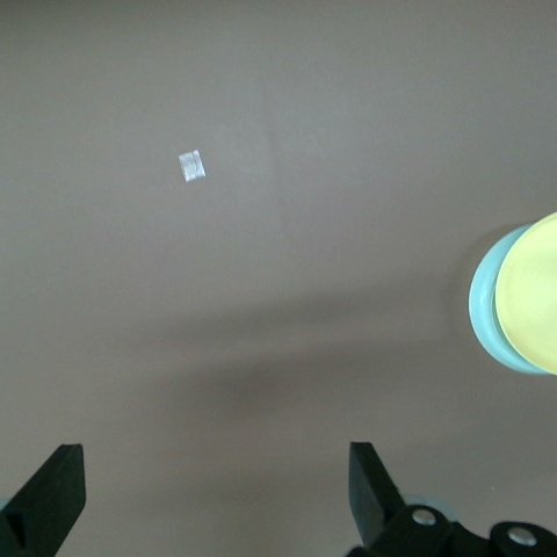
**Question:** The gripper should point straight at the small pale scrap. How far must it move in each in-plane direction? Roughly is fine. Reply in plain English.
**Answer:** Shift 5 cm to the left and 16 cm up.

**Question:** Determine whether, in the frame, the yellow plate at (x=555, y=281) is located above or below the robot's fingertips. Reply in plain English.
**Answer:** In the frame, the yellow plate at (x=555, y=281) is above the robot's fingertips.

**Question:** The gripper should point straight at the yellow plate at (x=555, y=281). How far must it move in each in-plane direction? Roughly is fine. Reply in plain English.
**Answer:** Shift 33 cm to the right and 4 cm up.

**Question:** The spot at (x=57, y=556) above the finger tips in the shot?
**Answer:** No.

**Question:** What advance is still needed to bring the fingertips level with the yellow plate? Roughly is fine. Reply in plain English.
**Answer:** 30 cm more.

